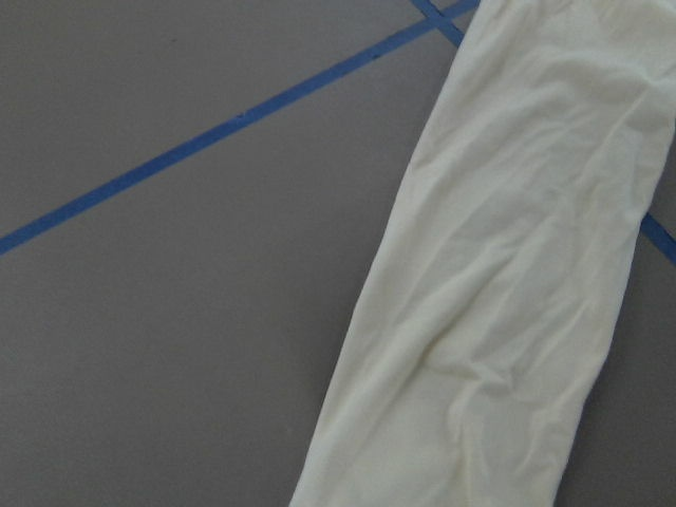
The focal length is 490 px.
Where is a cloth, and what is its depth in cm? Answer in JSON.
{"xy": [477, 340], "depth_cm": 21.5}
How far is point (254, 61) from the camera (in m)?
0.29
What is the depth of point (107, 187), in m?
0.27
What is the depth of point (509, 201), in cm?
24.2
